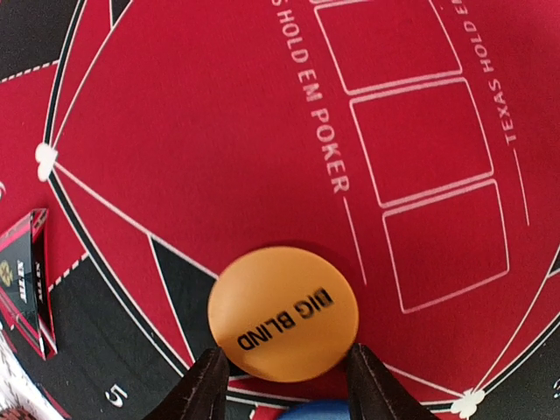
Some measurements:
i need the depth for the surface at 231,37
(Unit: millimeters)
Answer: 90 mm
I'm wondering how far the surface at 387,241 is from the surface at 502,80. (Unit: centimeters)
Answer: 7.6 cm
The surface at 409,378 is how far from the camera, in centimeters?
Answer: 9.2 cm
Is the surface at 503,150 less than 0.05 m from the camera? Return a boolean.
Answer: false
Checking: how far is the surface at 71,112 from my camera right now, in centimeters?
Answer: 9.6 cm
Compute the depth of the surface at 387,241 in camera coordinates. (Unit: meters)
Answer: 0.090 m
